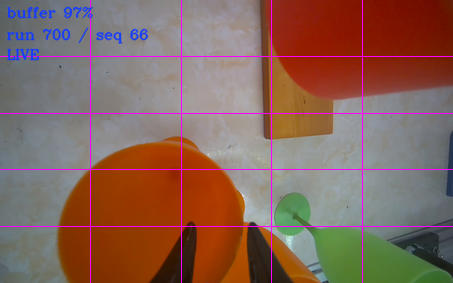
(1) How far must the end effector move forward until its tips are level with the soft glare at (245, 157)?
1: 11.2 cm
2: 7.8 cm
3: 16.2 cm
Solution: 3
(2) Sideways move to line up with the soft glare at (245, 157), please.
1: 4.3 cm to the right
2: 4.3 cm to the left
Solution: 1
